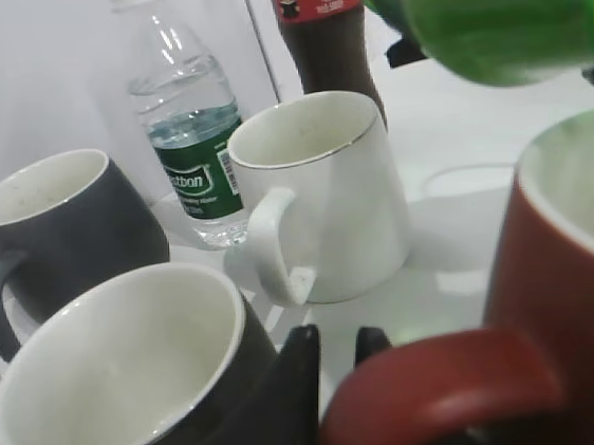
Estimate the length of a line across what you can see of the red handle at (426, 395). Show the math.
Actual span: about 1.3 cm
Opposite edges: (405, 346), (443, 435)
Span in pixels = sqrt((443 - 405)^2 + (435 - 346)^2) = 97 px
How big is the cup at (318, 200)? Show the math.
Actual span: about 11.9 cm
Opposite edges: (291, 103), (347, 299)
Span in pixels = sqrt((347 - 291)^2 + (299 - 103)^2) = 204 px
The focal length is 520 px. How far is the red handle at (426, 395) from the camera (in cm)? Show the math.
Depth = focal length * actual span / span in pixels = 520 * 1.3 / 97 = 7.0 cm
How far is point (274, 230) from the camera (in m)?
0.224
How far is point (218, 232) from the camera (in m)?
0.340
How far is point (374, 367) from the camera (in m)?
0.075
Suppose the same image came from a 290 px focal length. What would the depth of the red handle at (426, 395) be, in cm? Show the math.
Depth = focal length * actual span / span in pixels = 290 * 1.3 / 97 = 3.9 cm
